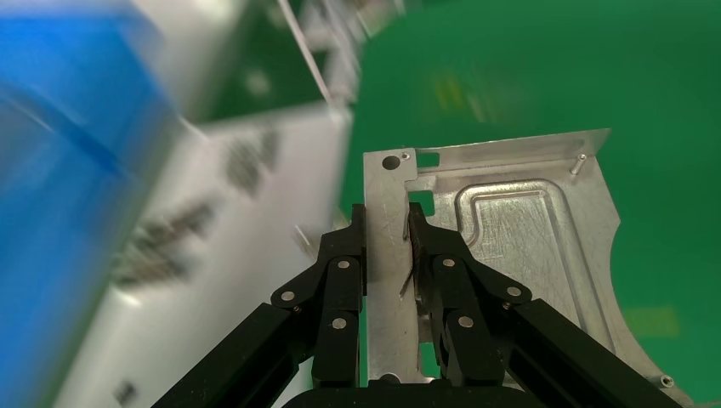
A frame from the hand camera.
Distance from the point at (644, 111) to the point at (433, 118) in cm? 21.6cm
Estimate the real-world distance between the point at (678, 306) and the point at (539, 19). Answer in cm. 37.5cm
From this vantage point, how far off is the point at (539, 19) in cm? 47.6cm
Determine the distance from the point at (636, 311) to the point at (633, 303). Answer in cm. 0.7cm
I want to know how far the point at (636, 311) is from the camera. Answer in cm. 29.2cm
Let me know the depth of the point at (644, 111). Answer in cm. 37.8cm
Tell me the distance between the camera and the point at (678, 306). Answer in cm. 28.5cm
